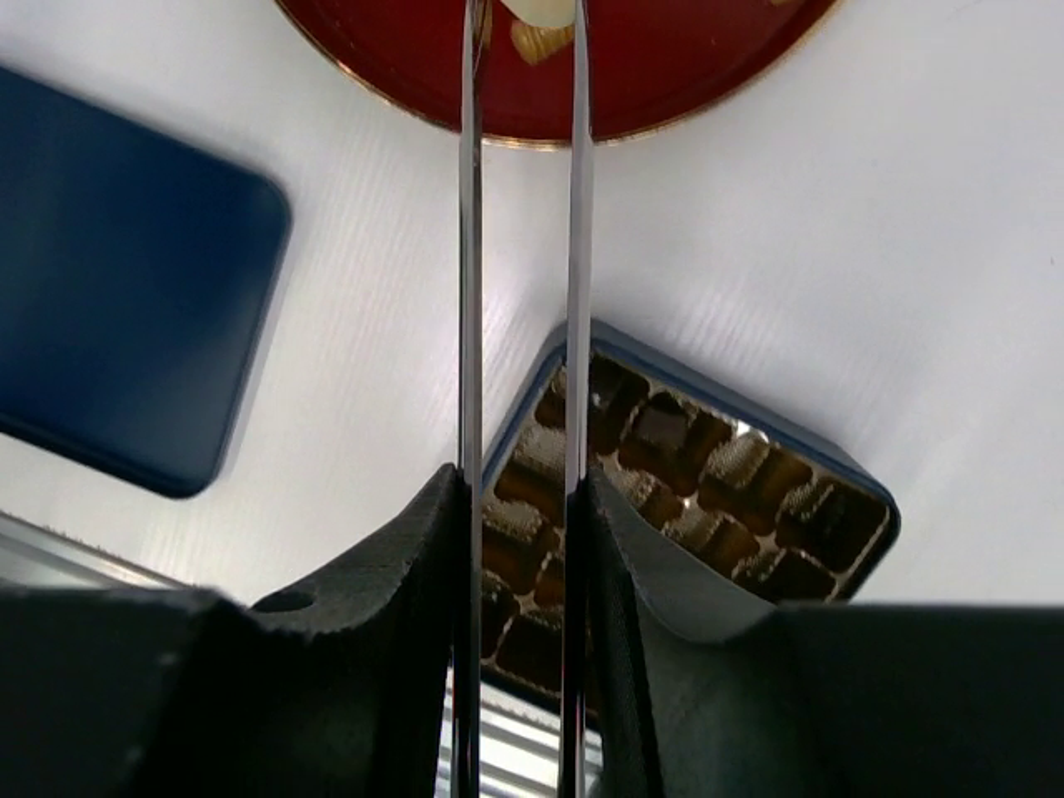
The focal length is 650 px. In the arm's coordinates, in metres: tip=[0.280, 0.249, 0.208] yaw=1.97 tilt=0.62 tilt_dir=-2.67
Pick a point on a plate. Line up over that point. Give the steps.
Plate: pixel (667, 57)
Spot straight below the gripper: (545, 360)
Error right in the picture ≈ 0.052 m
Error up in the picture ≈ 0.131 m
Picture right, in the arm's axes = (cos(yaw), sin(yaw)) = (cos(1.97), sin(1.97)) = (-0.389, 0.921)
Picture up, in the arm's axes = (-sin(yaw), cos(yaw)) = (-0.921, -0.389)
Move = error right · picture right + error up · picture up = 0.052 · (-0.389, 0.921) + 0.131 · (-0.921, -0.389) = (-0.141, -0.003) m
Goal = tip + move = (0.280, 0.249) + (-0.141, -0.003) = (0.139, 0.246) m
Distance to move = √((-0.141)² + (-0.003)²) = 0.141 m
Lined up to begin with (within 0.02 m)? 0.141 ≥ 0.02, so no
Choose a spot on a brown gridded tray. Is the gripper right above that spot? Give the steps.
Brown gridded tray: pixel (762, 514)
Spot straight below the gripper: (545, 360)
Error right in the picture ≈ 0.107 m
Error up in the picture ≈ -0.081 m
Picture right, in the arm's axes = (cos(yaw), sin(yaw)) = (cos(1.97), sin(1.97)) = (-0.389, 0.921)
Picture up, in the arm's axes = (-sin(yaw), cos(yaw)) = (-0.921, -0.389)
Move = error right · picture right + error up · picture up = 0.107 · (-0.389, 0.921) + (-0.081) · (-0.921, -0.389) = (0.033, 0.130) m
Goal = tip + move = (0.280, 0.249) + (0.033, 0.130) = (0.313, 0.379) m
Distance to move = √(0.033² + 0.130²) = 0.134 m
Lined up (within 0.02 m)? 0.134 ≥ 0.02, so no
